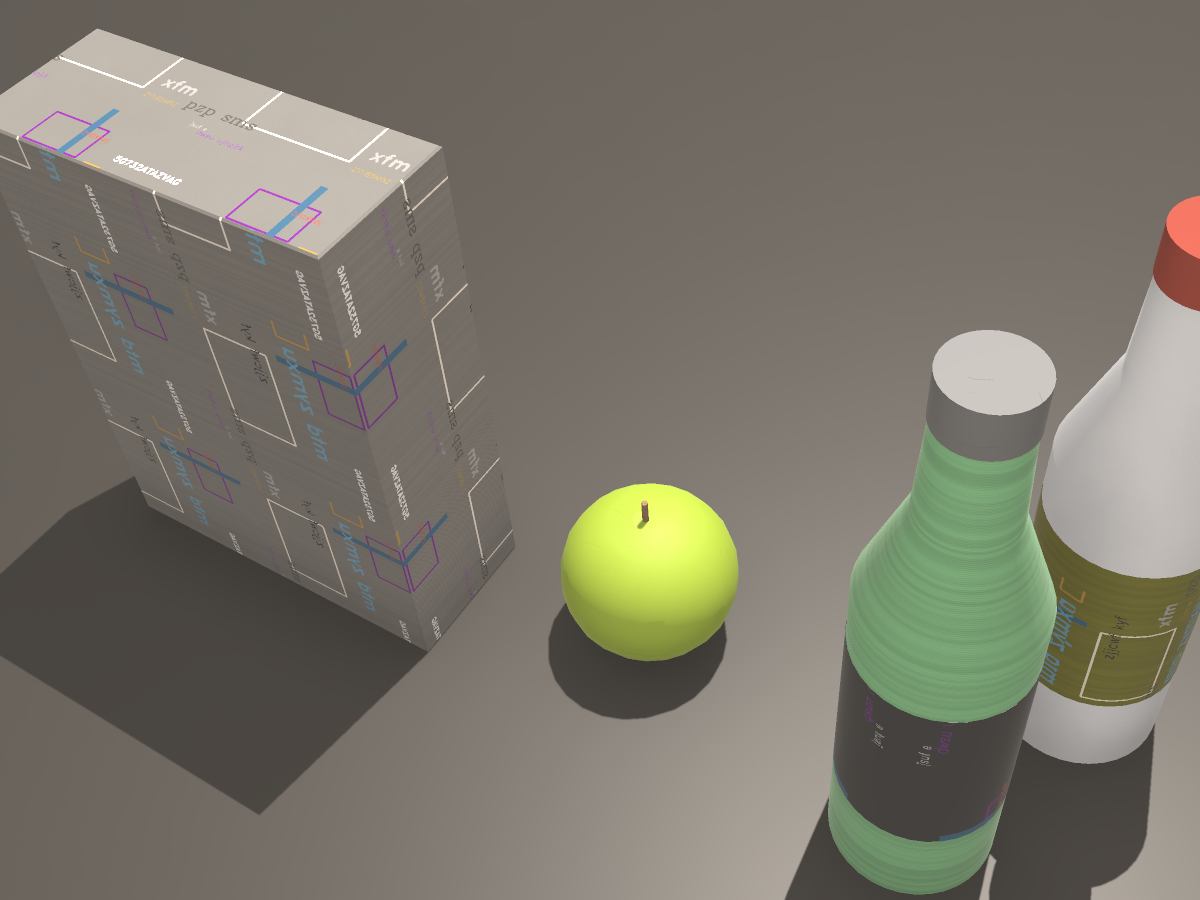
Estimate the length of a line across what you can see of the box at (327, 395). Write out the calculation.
Real size: about 24.7 cm
Edge pixels: (166, 52), (440, 634)
Size in the image = sqrt((440 - 166)^2 + (634 - 52)^2) = 643 px
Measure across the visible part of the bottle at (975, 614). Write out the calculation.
Real size: about 5.8 cm
Edge pixels: (848, 601), (1054, 622)
Size in the image = sqrt((1054 - 848)^2 + (622 - 601)^2) = 207 px
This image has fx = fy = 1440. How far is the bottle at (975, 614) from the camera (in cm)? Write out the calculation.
Distance = focal length * real size / size in the image = 1440 * 5.8 / 207 = 40.3 cm
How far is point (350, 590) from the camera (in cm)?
59.4
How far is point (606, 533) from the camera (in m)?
0.549
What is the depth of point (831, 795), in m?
0.516
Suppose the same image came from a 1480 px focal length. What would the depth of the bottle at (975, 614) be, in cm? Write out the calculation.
Distance = focal length * real size / size in the image = 1480 * 5.8 / 207 = 41.5 cm
